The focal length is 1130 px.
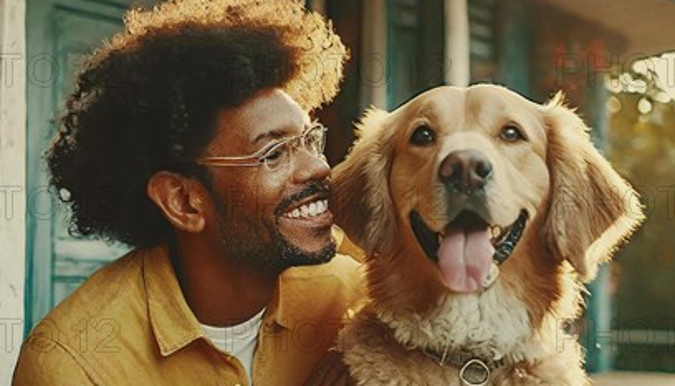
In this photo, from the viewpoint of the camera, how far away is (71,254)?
5.48m

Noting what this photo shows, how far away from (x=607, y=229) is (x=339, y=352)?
0.71m

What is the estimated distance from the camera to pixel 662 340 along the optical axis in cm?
1193

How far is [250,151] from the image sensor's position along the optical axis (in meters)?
2.91

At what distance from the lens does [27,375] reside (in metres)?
2.71

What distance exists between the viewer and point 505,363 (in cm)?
256

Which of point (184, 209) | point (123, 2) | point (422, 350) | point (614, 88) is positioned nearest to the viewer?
point (422, 350)

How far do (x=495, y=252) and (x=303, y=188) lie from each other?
1.86ft

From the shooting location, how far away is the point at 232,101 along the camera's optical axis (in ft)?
9.74

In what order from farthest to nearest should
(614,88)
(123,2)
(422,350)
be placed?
(614,88), (123,2), (422,350)

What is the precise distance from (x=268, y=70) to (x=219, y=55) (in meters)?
0.14

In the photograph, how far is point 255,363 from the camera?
9.51 ft

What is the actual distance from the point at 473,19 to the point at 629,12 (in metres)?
1.02

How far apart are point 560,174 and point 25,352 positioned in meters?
1.35

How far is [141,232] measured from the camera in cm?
318

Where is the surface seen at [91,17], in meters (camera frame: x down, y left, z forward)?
(-0.86, 1.21, 5.60)

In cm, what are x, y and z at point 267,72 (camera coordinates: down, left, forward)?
(-32, 19, 301)

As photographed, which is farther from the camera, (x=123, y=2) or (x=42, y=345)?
(x=123, y=2)

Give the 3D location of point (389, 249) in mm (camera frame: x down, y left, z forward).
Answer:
(133, -123, 2649)

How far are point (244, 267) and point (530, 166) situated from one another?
0.83 metres

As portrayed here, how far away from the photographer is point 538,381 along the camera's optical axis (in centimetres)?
252

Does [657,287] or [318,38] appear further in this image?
[657,287]

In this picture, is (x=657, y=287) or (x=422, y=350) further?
(x=657, y=287)
